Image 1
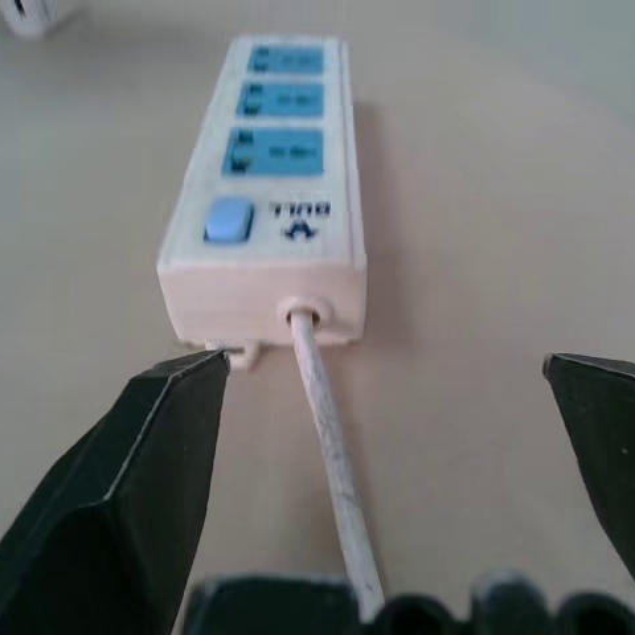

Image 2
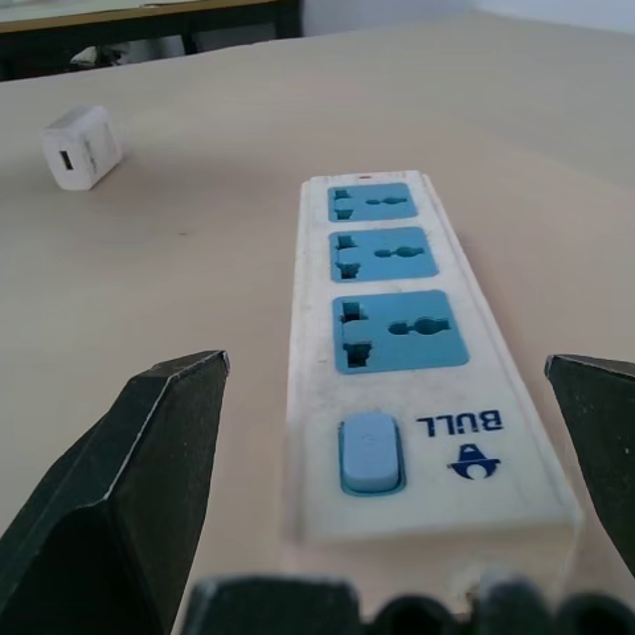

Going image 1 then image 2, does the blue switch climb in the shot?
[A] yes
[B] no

[B]

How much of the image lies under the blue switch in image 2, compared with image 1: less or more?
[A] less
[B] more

[A]

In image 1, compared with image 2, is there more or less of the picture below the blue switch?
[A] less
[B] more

[B]

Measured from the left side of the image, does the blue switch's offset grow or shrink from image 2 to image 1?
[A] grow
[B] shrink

[B]

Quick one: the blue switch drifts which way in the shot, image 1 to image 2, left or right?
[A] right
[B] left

[A]

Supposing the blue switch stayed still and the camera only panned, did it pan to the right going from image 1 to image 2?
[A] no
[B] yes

[A]

